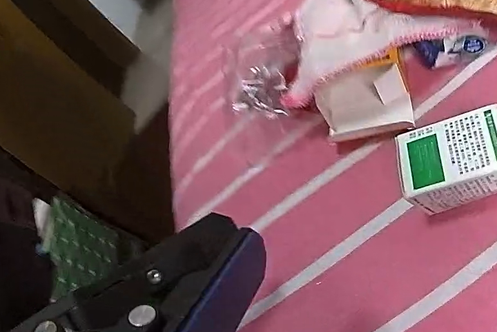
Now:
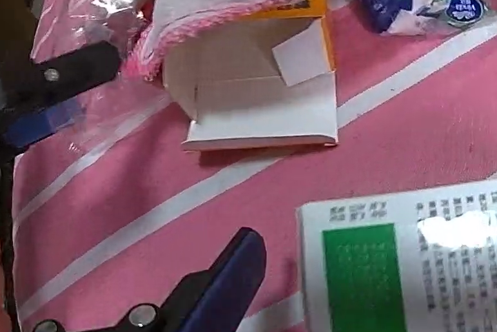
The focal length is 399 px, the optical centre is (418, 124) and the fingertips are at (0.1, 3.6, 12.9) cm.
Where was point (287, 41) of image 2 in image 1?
[381, 78]
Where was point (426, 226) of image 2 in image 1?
[449, 131]
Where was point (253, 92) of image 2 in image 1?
[365, 109]
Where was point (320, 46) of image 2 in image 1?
[398, 78]
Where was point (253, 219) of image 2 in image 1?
[373, 171]
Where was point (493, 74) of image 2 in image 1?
[494, 76]
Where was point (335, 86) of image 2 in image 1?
[410, 100]
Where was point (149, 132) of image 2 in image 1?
[297, 146]
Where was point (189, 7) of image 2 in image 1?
[325, 64]
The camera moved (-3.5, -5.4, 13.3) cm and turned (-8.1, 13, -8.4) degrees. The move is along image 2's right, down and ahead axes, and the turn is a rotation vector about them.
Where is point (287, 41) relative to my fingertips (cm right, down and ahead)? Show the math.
Same point in image 1: (381, 78)
Lens distortion: too large to triangulate
Depth by eye ≈ 15.1 cm
Right of the camera ≈ -5.2 cm
Down from the camera ≈ -3.3 cm
Offset = (right, down, depth) - fingertips = (-5.2, -3.3, 15.1) - (0.1, 3.6, 12.9) = (-5.3, -6.9, 2.2) cm
Between the fingers? no
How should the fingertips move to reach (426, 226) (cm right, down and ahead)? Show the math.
Same point in image 1: (449, 131)
Lens distortion: small
With the camera's turn undone = (449, 131) rotated by (8.1, -13, 8.4) degrees = (361, 72)
Shift in y = 72 - 226 = -154 px
Pixels from centre = 72 - 124 = -52 px
Depth = (focal length · move down - pixels from centre · move ahead) / shift = (399 · (-5.4) - (-52) · 13.3) / (-154) = (-2154.6 - (-691.6)) / (-154) = -1463 / (-154) = 9.5 cm
Right of the camera = (x - centre x) · depth / focal length = (426 - 418) · 9.5 / 399 = 0.2 cm
Down from the camera = (y - centre y) · depth / focal length = (226 - 124) · 9.5 / 399 = 2.4 cm
Offset = (right, down, depth) - fingertips = (0.2, 2.4, 9.5) - (0.1, 3.6, 12.9) = (0.1, -1.2, -3.4) cm
Between the fingers? no
